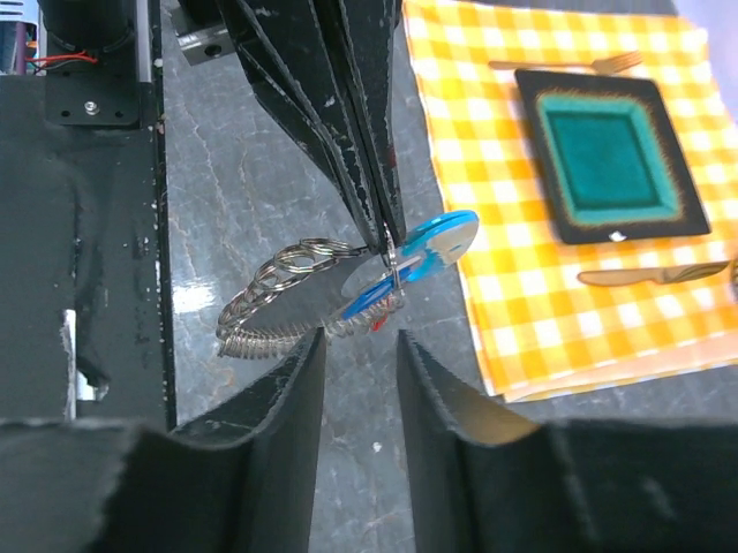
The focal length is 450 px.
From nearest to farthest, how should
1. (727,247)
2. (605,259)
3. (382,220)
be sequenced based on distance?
(382,220) < (605,259) < (727,247)

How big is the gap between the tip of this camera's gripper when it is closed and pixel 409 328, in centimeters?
25.5

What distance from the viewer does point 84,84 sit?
0.38 meters

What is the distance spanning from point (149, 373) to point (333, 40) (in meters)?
0.30

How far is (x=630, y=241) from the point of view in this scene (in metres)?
0.49

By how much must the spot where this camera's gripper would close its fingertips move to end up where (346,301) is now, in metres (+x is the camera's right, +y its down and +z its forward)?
(-0.006, -0.011, 0.028)

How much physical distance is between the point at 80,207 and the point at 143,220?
48mm

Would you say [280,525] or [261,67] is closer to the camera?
[280,525]

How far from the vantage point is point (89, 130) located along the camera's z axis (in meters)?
0.38

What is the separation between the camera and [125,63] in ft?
1.30

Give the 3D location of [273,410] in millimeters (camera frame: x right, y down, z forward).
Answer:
(-17, 25, 84)

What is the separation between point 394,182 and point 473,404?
3.01 inches

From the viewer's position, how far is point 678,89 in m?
0.59

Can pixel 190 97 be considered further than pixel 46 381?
Yes

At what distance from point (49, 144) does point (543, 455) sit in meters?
0.45

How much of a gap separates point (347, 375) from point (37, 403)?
8.79 inches

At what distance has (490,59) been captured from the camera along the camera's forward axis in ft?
1.71

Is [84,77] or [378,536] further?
[84,77]

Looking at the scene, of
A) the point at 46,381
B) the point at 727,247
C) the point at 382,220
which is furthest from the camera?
the point at 727,247

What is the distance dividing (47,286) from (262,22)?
1.045 feet

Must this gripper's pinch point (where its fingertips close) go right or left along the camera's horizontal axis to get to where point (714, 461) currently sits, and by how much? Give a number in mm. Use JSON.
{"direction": "right", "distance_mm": 27}

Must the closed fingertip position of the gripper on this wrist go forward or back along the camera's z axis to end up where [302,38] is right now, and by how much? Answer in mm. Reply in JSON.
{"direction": "back", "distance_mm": 36}

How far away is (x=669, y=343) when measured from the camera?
0.46 meters

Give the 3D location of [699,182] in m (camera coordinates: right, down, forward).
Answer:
(0.407, -0.116, 0.546)

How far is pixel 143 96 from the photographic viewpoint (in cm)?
40.2

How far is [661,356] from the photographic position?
1.478 feet

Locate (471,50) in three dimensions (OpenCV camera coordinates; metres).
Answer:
(0.120, -0.262, 0.515)
